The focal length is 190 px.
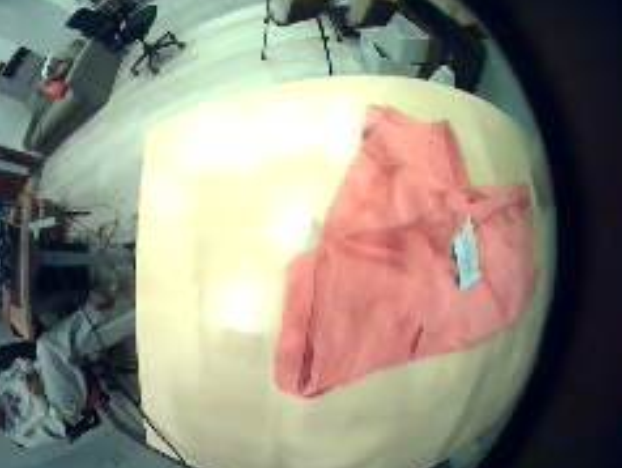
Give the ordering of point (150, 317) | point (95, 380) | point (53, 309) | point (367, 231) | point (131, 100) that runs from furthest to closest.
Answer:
point (131, 100)
point (53, 309)
point (95, 380)
point (150, 317)
point (367, 231)

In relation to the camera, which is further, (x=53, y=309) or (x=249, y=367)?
(x=53, y=309)

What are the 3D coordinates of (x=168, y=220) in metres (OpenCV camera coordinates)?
(-0.232, -0.025, 0.267)

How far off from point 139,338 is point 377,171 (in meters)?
0.478

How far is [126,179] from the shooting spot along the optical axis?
3.491ft

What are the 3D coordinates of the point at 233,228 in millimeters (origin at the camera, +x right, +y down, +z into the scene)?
(-108, -8, 269)

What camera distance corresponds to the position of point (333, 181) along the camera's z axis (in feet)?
0.926

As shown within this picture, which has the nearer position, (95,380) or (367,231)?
(367,231)

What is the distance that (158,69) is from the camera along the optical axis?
4.023ft

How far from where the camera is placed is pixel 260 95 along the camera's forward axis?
302 millimetres

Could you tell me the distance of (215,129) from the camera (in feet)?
0.956

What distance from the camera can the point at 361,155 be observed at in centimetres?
27.2

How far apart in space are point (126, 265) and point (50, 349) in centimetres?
71.2

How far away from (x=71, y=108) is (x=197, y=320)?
10.368ft

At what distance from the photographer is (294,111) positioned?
0.974 feet

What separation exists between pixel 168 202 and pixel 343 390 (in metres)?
0.411

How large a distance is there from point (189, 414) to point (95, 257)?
100.1 cm

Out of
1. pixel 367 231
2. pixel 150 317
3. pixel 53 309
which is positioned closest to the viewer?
pixel 367 231

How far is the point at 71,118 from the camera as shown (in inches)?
38.51

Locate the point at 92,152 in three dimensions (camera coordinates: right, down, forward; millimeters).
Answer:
(-2177, -993, 1095)

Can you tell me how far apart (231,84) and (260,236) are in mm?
1515

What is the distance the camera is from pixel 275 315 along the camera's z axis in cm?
25.7
